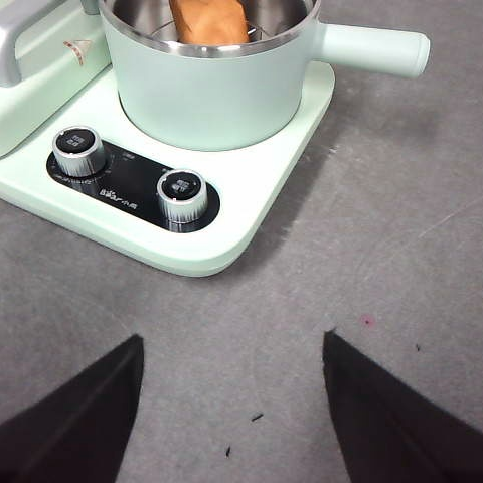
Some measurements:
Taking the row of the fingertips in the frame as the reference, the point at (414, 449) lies below it.
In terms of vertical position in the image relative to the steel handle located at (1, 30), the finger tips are further down.
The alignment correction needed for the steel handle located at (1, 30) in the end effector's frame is 6 inches left and 4 inches up.
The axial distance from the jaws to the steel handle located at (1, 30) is 9 inches.
